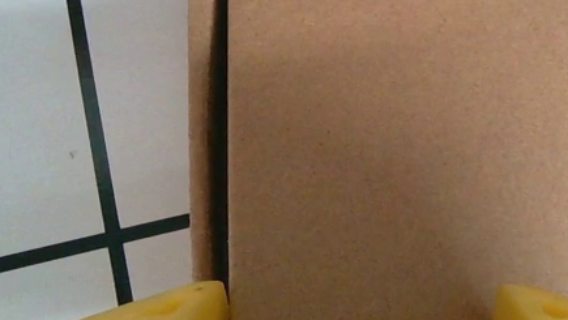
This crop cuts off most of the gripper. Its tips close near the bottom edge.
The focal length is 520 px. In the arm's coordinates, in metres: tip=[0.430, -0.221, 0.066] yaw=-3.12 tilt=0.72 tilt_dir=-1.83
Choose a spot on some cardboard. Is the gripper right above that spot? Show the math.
Cardboard: pixel (483, 97)
Spot straight below the gripper: (342, 299)
Error right in the picture ≈ 0.035 m
Error up in the picture ≈ 0.046 m
Picture right, in the arm's axes = (cos(yaw), sin(yaw)) = (cos(-3.12), sin(-3.12)) = (-1.000, -0.022)
Picture up, in the arm's axes = (-sin(yaw), cos(yaw)) = (0.022, -1.000)
Move = error right × picture right + error up × picture up = 0.035 × (-1.000, -0.022) + 0.046 × (0.022, -1.000) = (-0.034, -0.047) m
Target = tip + move = (0.430, -0.221) + (-0.034, -0.047) = (0.396, -0.268) m
Distance to move = √((-0.034)² + (-0.047)²) = 0.058 m
Lined up (within 0.02 m)? 0.058 ≥ 0.02, so no
